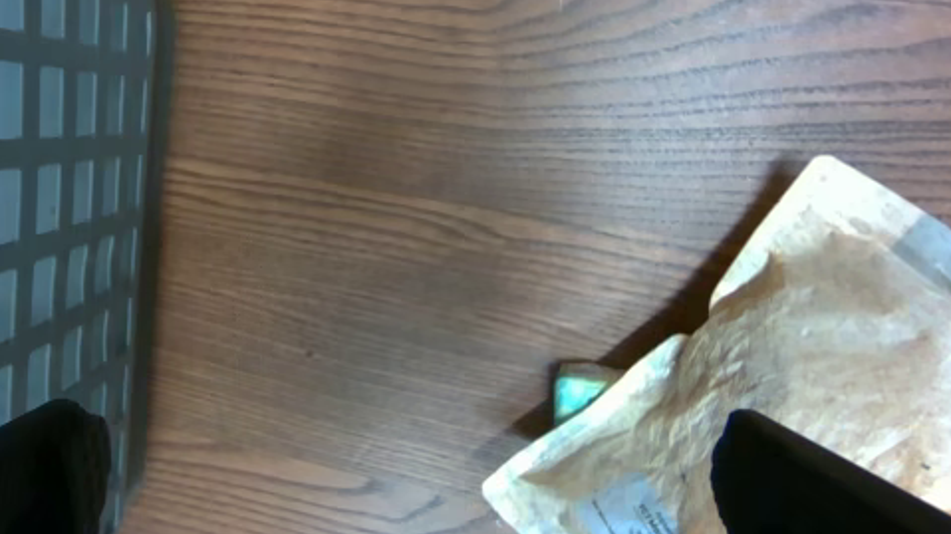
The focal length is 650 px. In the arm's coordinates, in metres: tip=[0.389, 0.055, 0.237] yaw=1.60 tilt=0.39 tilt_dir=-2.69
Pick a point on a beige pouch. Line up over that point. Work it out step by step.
Beige pouch: at (862, 340)
Where the gripper would land: (481, 232)
Offset right in the image: about 0.144 m
Offset up in the image: about -0.026 m
Image right, in the arm's axes = (cos(yaw), sin(yaw)) = (cos(1.60), sin(1.60)) = (-0.029, 1.000)
Image up, in the arm's axes = (-sin(yaw), cos(yaw)) = (-1.000, -0.029)
Move = offset right * image right + offset up * image up = 0.144 * (-0.029, 1.000) + (-0.026) * (-1.000, -0.029) = (0.022, 0.145) m
New position = tip + move = (0.389, 0.055) + (0.022, 0.145) = (0.411, 0.200) m
Length of the move = sqrt(0.022^2 + 0.145^2) = 0.147 m
Already lined up (within 0.02 m)? 0.147 >= 0.02, so no
